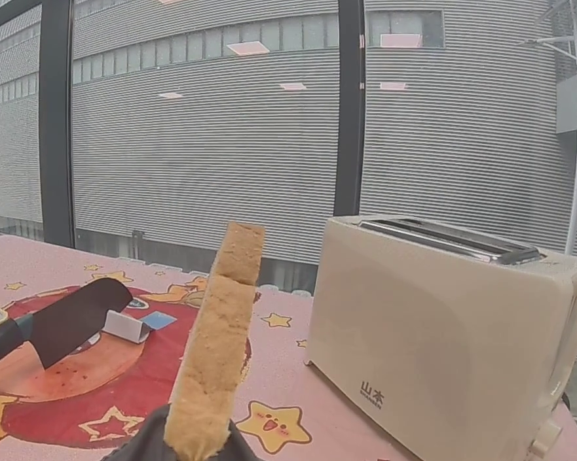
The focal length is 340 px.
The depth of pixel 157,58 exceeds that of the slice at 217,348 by 1274 millimetres.
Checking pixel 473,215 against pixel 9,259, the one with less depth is pixel 9,259.
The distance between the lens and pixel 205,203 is 1409 millimetres.
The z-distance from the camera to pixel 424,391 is 234 millimetres.
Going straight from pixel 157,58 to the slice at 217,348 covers 1606 millimetres.
